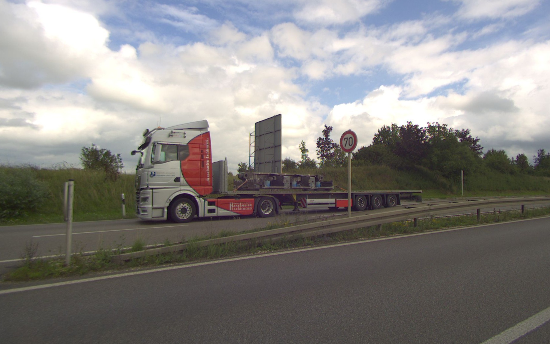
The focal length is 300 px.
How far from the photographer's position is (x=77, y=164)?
1889 cm

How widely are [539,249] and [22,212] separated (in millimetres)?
18852

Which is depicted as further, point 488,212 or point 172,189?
point 488,212

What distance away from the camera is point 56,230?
9076 mm

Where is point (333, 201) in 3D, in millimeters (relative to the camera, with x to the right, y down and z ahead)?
(3247, 1539, 16296)

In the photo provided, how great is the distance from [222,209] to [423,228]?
24.1 ft

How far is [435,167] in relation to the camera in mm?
39907

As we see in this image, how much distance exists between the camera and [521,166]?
72.5 metres

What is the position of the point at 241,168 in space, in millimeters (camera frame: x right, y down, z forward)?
(-1412, -138, 12571)

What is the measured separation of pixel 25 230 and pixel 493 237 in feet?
43.3

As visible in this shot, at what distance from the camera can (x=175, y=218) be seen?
1209 cm

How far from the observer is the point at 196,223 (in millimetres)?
10352

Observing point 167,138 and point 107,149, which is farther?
point 107,149

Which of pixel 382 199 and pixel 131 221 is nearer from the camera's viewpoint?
pixel 131 221

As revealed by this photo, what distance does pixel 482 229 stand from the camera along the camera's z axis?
336 inches

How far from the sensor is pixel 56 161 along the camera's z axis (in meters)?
19.1

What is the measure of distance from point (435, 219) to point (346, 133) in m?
4.82

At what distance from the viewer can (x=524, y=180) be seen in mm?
57957

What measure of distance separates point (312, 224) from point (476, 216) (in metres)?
8.00

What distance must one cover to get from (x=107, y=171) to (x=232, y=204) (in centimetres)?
1095

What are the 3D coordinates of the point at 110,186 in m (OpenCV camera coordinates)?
(-9.69, 0.84, 17.62)

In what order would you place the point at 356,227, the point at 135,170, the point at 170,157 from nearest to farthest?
the point at 356,227, the point at 170,157, the point at 135,170

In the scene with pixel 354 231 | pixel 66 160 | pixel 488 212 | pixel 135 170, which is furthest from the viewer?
pixel 135 170
